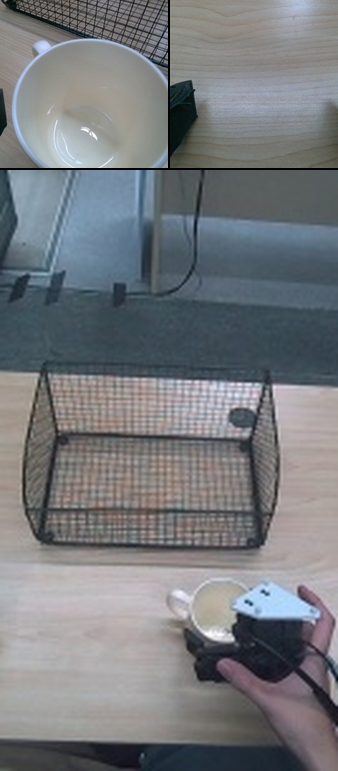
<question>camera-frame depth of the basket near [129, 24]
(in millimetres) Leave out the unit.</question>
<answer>245</answer>
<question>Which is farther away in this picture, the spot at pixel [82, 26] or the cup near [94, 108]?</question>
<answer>spot at pixel [82, 26]</answer>
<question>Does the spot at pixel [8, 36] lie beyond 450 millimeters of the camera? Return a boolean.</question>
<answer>false</answer>
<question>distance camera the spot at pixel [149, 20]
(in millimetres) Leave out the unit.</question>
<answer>245</answer>
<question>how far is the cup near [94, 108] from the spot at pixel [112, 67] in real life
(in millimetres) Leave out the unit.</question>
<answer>45</answer>
